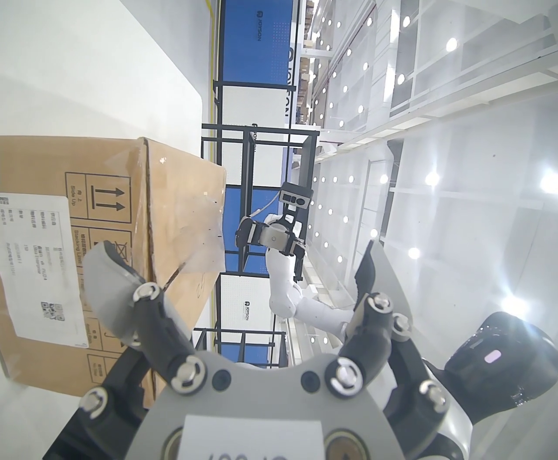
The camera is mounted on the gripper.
Given point (55, 57) and point (476, 188), return the one closer to the camera.
Point (55, 57)
Of point (149, 348) and point (471, 195), which has the smaller depth?
Point (149, 348)
From the camera, how far is point (482, 310)? A rough figure will do.
3.6 m
Compute the depth of point (459, 116) in camera coordinates. A rough figure will do.
3.9 m
